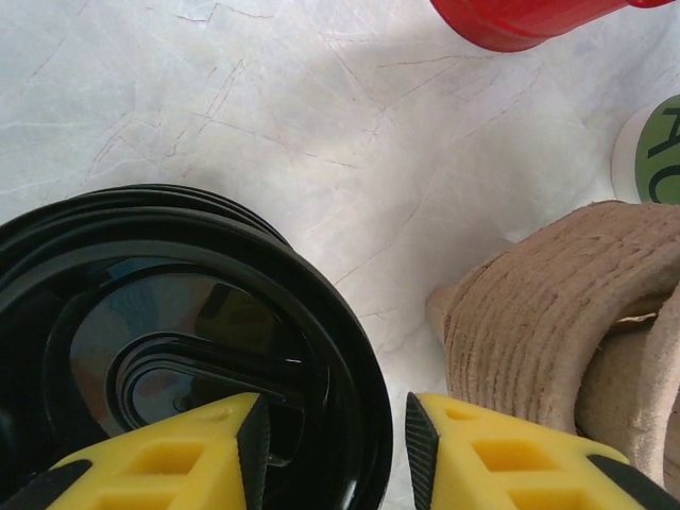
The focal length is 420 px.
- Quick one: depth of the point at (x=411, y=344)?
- Approximately 18.5 cm.
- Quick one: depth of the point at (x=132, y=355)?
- Approximately 9.5 cm.
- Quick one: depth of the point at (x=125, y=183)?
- Approximately 13.8 cm.
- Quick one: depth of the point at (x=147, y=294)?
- Approximately 9.1 cm.
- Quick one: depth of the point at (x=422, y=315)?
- Approximately 18.4 cm.
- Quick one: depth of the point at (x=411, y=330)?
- Approximately 18.4 cm.
